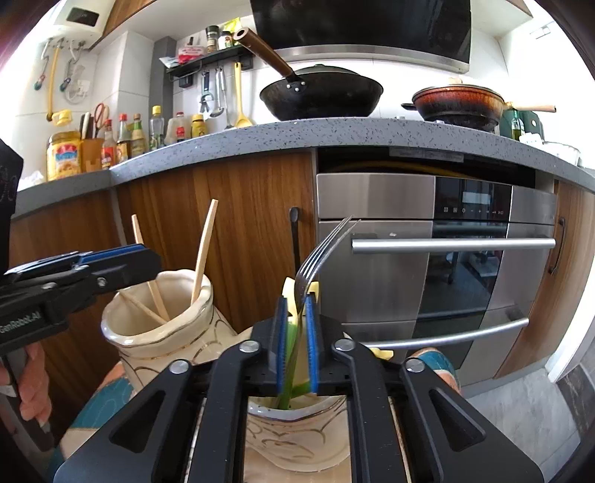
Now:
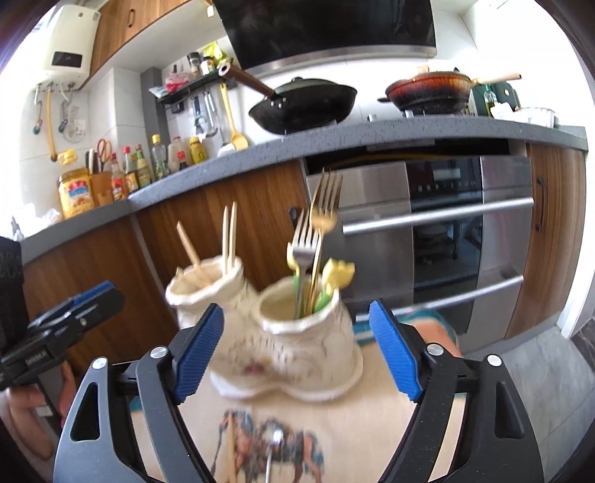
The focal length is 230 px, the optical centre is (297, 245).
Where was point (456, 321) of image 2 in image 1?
[453, 358]
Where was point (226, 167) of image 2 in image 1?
[222, 146]
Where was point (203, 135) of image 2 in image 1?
[207, 114]
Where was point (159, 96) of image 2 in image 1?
[169, 66]
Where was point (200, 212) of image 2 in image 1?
[184, 195]
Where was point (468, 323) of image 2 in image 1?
[463, 360]
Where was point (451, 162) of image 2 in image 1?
[483, 185]
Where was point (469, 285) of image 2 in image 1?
[473, 321]
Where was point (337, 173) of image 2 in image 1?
[354, 175]
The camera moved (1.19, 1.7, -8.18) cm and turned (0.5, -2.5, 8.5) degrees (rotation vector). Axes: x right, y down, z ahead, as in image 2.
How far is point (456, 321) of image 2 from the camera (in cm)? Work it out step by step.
In image 1: (453, 358)
Lens distortion: too large to triangulate
Depth by eye ≈ 49.7 cm
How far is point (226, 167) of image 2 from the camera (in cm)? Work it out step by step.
In image 1: (222, 146)
Lens distortion: too large to triangulate
Depth by eye ≈ 41.1 cm
